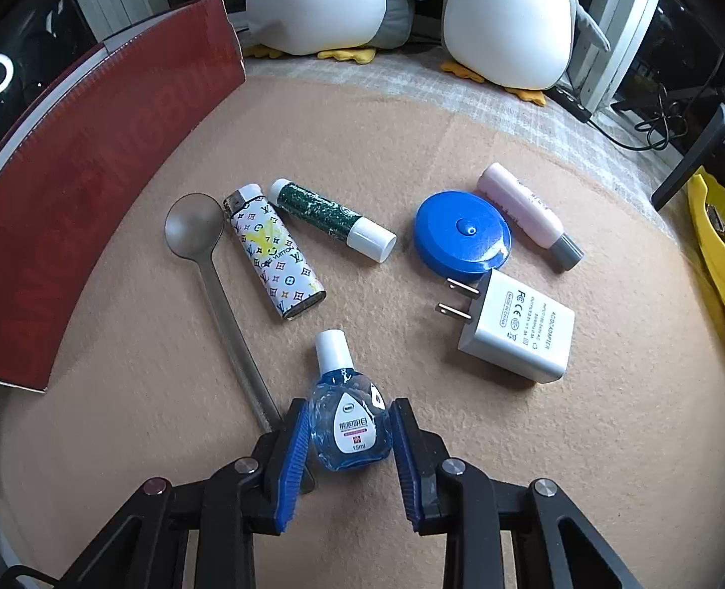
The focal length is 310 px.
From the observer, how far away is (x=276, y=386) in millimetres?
129

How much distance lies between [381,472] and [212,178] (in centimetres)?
19.7

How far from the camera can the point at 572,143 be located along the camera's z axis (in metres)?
0.205

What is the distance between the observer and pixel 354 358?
134 mm

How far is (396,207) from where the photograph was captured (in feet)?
0.543

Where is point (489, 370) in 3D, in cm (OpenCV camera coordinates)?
(5.9, 3.4, 13.1)

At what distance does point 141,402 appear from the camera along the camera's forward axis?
0.403 feet

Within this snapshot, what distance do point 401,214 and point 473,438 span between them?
0.118 metres

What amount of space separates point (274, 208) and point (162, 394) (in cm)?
11.5

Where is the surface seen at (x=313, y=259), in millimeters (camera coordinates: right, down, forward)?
(-24, -18, 153)

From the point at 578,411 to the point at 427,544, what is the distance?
0.099 meters

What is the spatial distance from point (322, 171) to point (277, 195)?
0.038m

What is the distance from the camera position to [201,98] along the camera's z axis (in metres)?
0.193

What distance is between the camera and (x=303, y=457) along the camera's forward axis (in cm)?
9.2

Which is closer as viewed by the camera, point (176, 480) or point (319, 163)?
point (176, 480)

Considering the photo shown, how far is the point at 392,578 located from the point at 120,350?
184 millimetres

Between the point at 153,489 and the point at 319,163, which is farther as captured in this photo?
the point at 319,163

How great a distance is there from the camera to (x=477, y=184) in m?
0.163

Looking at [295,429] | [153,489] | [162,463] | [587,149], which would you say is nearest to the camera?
[153,489]

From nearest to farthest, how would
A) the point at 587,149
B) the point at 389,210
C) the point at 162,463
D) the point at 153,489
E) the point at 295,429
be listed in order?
1. the point at 153,489
2. the point at 295,429
3. the point at 162,463
4. the point at 389,210
5. the point at 587,149

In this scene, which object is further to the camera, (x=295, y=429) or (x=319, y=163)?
(x=319, y=163)

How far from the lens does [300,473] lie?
8.5 centimetres

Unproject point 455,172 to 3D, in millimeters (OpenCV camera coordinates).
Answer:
(58, -77, 178)
